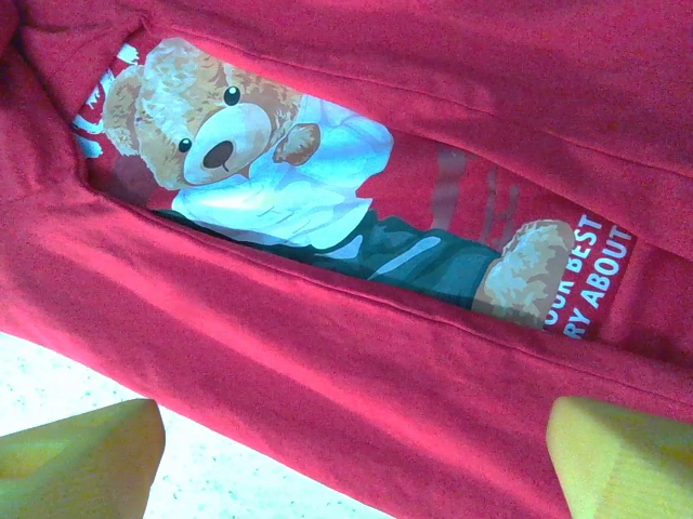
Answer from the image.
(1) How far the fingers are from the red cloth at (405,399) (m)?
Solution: roughly 0.104 m
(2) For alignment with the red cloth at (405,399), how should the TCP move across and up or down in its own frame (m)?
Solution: right by 0.024 m / down by 0.067 m
